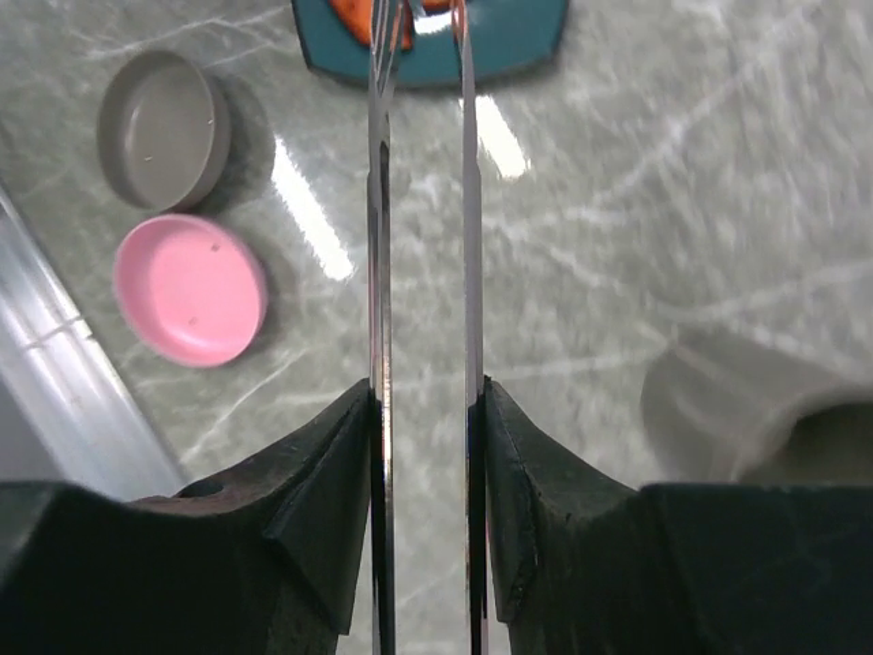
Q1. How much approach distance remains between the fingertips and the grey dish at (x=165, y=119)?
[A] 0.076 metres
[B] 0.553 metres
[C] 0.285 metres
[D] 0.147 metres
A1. [C] 0.285 metres

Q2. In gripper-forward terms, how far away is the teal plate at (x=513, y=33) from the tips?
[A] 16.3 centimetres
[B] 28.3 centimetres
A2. [B] 28.3 centimetres

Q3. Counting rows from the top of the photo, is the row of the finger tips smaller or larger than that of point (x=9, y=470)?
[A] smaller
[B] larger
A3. [A] smaller

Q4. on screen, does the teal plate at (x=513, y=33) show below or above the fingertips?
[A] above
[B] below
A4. [A] above

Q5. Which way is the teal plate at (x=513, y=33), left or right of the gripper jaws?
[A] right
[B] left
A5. [A] right

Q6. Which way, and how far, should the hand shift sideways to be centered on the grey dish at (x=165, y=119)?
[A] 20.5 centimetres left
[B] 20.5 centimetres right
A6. [A] 20.5 centimetres left

